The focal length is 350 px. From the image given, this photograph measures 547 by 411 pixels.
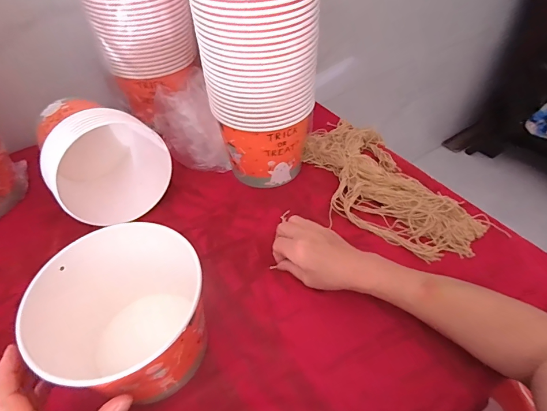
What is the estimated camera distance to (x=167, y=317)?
0.467 m

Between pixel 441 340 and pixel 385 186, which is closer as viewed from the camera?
pixel 441 340

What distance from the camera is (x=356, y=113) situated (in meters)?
2.051

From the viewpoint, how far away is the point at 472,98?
178.7 cm

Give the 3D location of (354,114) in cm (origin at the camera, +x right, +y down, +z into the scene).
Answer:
(48.0, -54.2, 206.6)

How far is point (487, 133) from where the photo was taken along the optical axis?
1.818 metres

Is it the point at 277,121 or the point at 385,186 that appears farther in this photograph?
the point at 385,186

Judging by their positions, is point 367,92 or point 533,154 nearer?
point 533,154

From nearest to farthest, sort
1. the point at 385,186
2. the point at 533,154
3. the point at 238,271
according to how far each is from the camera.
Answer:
the point at 238,271 → the point at 385,186 → the point at 533,154

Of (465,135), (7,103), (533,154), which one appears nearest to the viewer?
(7,103)

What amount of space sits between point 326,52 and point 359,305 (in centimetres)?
173.8

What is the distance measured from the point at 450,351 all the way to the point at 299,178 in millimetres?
346

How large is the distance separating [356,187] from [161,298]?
1.116 ft

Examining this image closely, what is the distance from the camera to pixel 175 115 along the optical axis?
0.591 metres

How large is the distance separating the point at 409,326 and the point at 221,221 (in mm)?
297

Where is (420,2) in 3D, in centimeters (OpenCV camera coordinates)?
(68.8, -94.6, 162.7)

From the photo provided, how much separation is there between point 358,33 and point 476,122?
0.776 metres

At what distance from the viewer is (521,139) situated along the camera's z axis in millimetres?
1665

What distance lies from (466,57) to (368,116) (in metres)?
0.554

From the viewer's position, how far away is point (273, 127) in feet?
1.674

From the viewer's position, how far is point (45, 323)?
343 millimetres

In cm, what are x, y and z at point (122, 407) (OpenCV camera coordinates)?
(-12.4, 16.5, 28.5)

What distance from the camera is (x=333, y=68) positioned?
192.4cm
